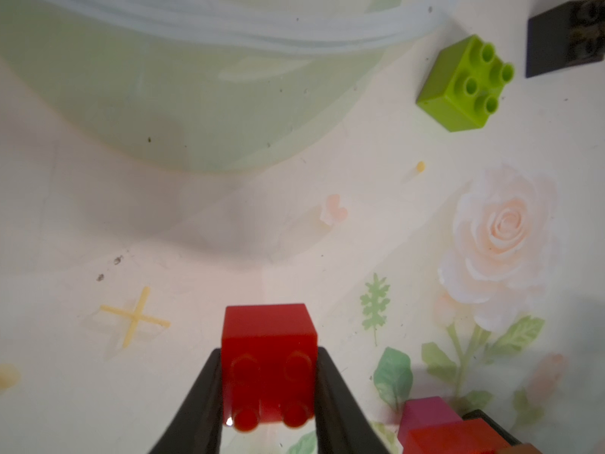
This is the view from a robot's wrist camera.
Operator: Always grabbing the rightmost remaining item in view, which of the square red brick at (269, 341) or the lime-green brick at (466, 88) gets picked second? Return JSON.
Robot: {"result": "the square red brick"}
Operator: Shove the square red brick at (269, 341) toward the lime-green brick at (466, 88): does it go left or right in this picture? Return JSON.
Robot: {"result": "right"}
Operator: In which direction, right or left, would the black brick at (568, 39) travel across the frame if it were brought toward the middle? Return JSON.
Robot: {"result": "left"}
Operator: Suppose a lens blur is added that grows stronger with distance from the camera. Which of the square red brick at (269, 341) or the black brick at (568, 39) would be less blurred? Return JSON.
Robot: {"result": "the square red brick"}
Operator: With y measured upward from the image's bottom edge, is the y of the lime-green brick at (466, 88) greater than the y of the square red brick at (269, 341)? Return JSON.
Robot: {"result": "yes"}
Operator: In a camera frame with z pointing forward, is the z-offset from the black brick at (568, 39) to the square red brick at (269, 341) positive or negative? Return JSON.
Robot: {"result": "negative"}
